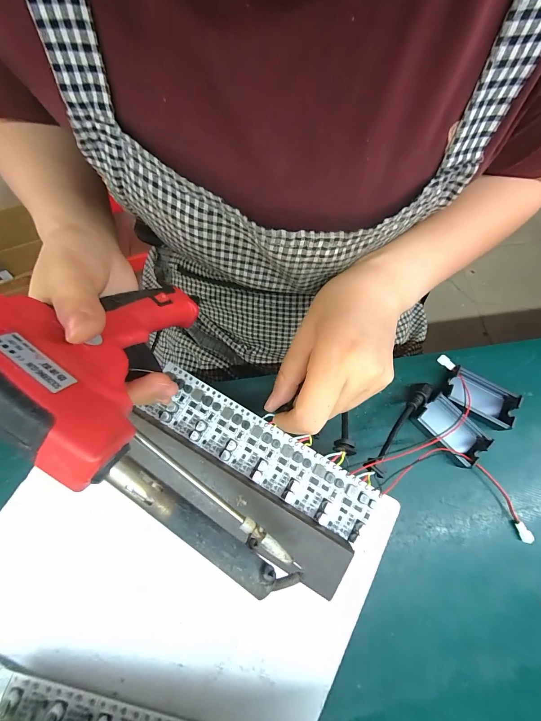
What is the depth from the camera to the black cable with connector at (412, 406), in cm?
21.7
